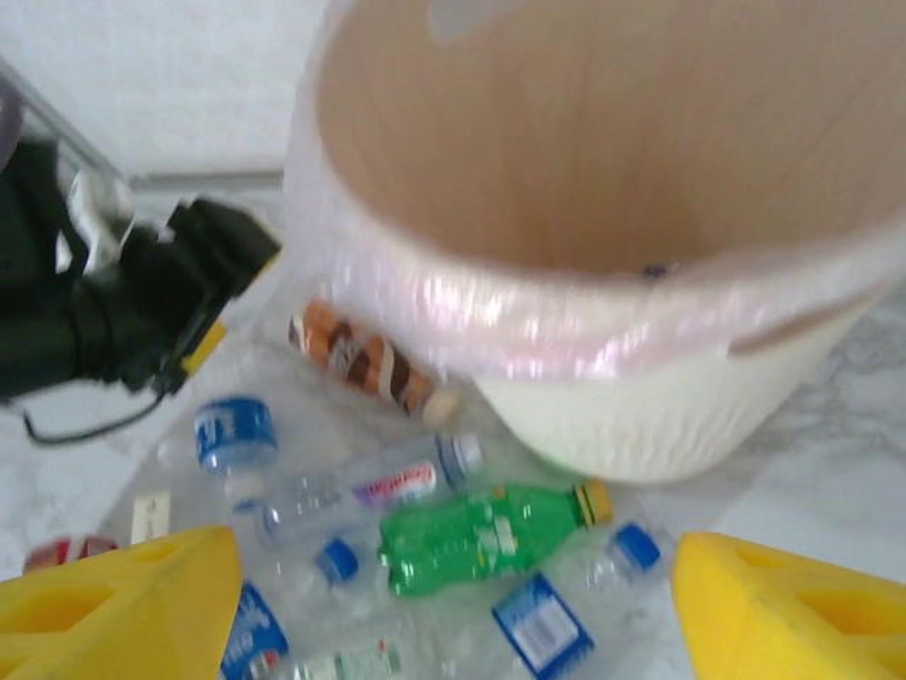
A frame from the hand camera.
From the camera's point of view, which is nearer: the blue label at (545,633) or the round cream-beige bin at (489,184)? blue label
